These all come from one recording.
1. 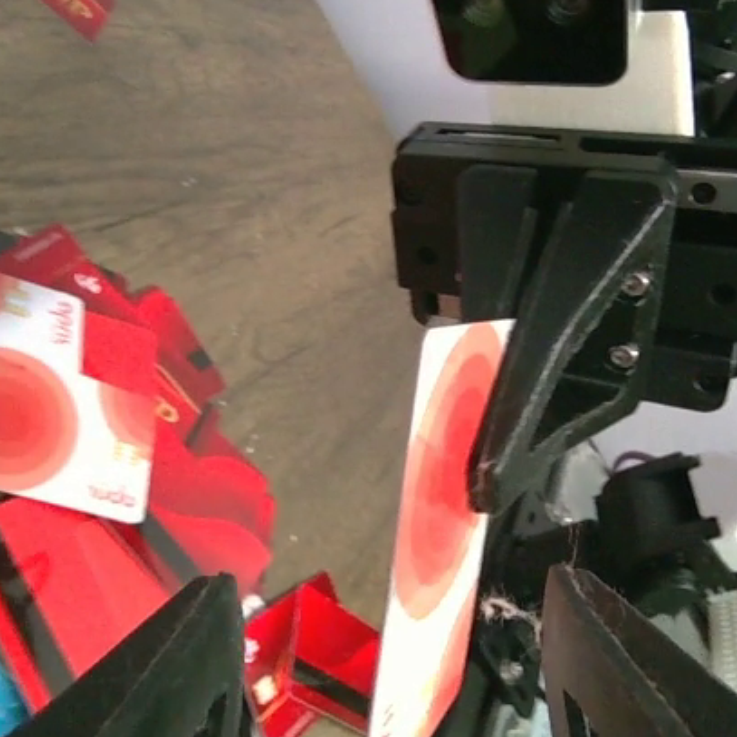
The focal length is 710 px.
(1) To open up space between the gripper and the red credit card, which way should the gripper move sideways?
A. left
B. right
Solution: B
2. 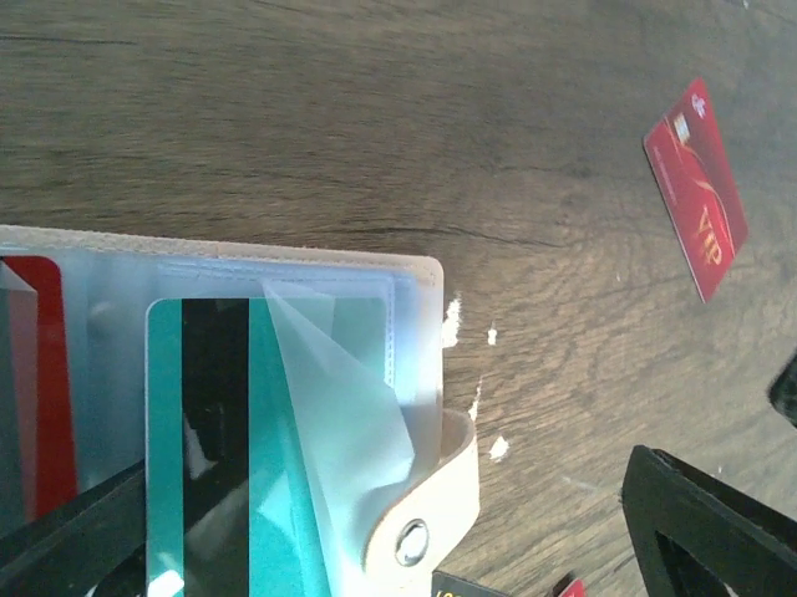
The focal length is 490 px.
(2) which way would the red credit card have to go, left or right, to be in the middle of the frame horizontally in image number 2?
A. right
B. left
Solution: B
